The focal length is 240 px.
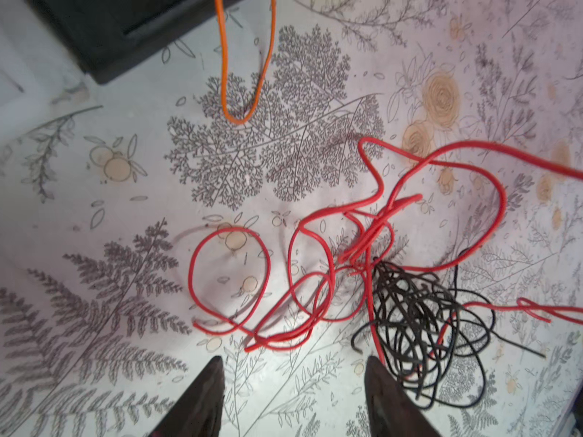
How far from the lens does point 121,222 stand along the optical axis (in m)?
0.112

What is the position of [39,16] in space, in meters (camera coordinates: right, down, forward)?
(-0.072, -0.054, 0.074)

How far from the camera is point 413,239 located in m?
0.178

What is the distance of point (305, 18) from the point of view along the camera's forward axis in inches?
5.65

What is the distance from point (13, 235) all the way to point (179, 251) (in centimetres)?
6.0

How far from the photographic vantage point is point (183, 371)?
0.401 feet

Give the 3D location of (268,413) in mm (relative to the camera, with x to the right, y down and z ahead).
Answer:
(-13, 108, 139)

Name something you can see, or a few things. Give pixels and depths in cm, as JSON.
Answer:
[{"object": "floral tabletop", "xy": [108, 197], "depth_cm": 11.0}]

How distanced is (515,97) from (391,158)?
153mm

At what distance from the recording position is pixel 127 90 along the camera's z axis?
113mm

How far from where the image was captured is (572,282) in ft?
0.887

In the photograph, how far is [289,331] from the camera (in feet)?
0.470

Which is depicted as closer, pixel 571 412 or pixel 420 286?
pixel 420 286

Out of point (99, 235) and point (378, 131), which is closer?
point (99, 235)

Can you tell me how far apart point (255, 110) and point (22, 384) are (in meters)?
0.153

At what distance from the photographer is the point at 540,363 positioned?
0.825 ft

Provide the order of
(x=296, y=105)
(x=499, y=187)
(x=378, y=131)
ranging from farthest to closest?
(x=499, y=187) → (x=378, y=131) → (x=296, y=105)

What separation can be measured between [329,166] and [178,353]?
0.413 feet
